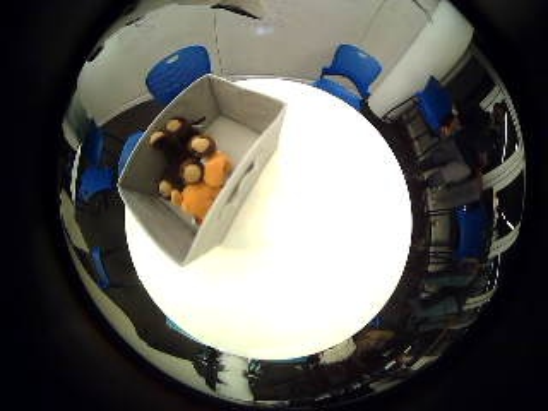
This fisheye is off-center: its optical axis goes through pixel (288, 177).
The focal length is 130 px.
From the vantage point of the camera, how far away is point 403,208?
0.392 metres

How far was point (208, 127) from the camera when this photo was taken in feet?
1.146

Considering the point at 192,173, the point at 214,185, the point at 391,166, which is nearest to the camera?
the point at 192,173

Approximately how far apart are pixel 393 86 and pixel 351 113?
1600 millimetres

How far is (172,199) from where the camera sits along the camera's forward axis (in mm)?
191

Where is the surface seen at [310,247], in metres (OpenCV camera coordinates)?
(0.056, 0.189, 0.308)

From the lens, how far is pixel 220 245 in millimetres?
274

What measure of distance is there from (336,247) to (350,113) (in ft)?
1.683

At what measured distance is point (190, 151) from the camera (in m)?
0.221

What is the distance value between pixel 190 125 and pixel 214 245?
286 mm

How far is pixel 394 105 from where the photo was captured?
1.321 metres

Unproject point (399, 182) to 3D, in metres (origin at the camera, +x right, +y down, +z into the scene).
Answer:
(0.454, 0.031, 0.427)

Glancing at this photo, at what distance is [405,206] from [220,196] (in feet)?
2.009

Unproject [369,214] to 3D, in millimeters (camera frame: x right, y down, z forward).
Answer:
(253, 127, 361)

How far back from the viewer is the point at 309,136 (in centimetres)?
41.5

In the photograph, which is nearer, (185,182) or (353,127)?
(185,182)

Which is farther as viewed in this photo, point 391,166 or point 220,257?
point 391,166

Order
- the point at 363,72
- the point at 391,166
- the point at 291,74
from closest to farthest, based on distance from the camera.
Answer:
the point at 391,166 → the point at 363,72 → the point at 291,74

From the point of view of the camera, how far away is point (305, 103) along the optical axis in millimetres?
466

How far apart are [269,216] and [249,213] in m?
0.053

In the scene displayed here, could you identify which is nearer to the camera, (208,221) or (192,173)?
(208,221)

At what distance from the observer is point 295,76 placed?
148.6 cm

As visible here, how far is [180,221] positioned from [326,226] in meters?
0.376
